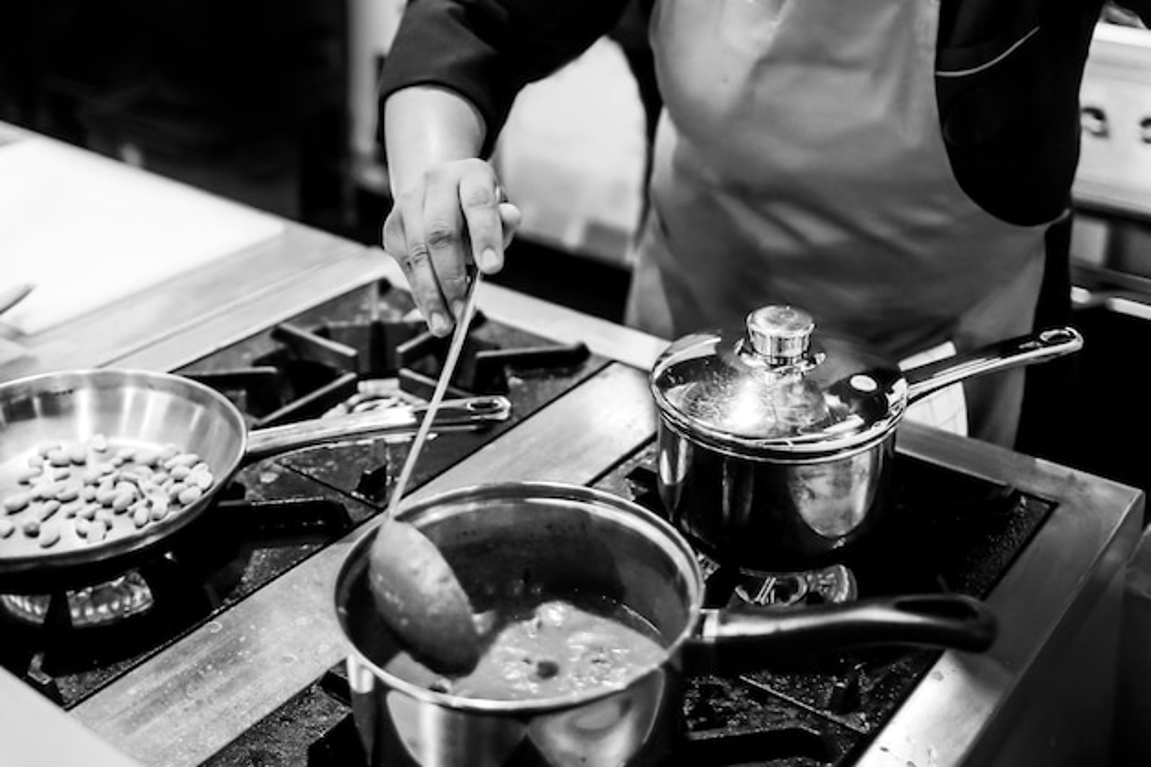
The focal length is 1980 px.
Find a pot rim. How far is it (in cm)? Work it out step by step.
Location: (528, 492)
Opposite edges: (337, 609), (701, 576)
Size in the image = sqrt((701 - 337)^2 + (609 - 576)^2) = 365 px
Physical size ≈ 22.9 cm
Distance = focal length * physical size / size in the image = 1980 * 22.9 / 365 = 124.2 cm
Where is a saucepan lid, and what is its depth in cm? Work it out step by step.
Location: (778, 387)
Opposite edges: (651, 379), (907, 396)
Size in the image = sqrt((907 - 651)^2 + (396 - 379)^2) = 257 px
Physical size ≈ 16.9 cm
Distance = focal length * physical size / size in the image = 1980 * 16.9 / 257 = 130.2 cm
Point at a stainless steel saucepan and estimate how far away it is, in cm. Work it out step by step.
Location: (795, 431)
Opposite edges: (659, 482), (1074, 331)
Size in the image = sqrt((1074 - 659)^2 + (482 - 331)^2) = 442 px
Physical size ≈ 28.9 cm
Distance = focal length * physical size / size in the image = 1980 * 28.9 / 442 = 129.5 cm
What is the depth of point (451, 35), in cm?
172.8
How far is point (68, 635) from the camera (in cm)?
130.6
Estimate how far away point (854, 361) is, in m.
1.338
